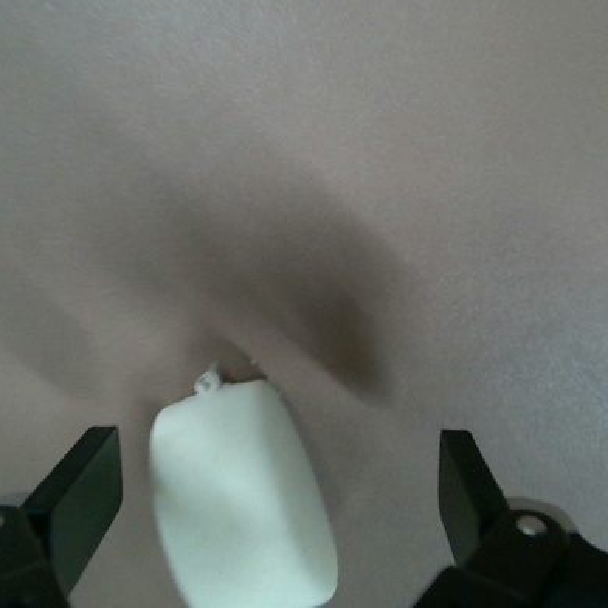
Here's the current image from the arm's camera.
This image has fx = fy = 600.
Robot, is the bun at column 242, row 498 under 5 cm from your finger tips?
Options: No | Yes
Yes
